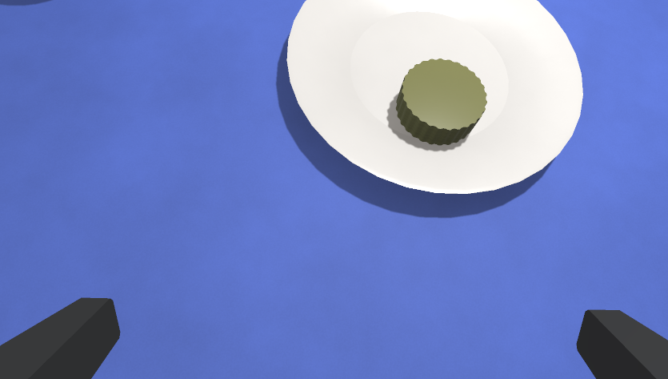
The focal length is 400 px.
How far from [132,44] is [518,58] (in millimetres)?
249

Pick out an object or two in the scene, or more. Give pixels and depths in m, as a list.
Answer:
- cap (440, 102): 0.226 m
- plate (394, 35): 0.268 m

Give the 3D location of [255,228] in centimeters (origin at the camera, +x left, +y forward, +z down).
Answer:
(4.2, 21.5, 2.1)

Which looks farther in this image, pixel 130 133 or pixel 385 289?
pixel 130 133

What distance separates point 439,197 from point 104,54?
0.225m

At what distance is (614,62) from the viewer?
276mm

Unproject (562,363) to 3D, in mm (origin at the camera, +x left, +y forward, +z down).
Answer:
(-112, 197, 85)

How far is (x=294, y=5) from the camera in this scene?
279 millimetres

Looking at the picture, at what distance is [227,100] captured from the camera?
24.5 cm

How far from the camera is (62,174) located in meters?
0.220

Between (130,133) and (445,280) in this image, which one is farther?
(130,133)

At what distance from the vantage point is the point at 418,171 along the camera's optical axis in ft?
0.714

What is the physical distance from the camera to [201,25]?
0.267 metres

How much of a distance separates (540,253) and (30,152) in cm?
28.7

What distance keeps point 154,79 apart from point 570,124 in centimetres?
25.0

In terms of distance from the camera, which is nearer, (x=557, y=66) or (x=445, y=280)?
(x=445, y=280)

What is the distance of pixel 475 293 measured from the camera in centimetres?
20.8

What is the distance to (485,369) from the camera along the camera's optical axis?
194mm
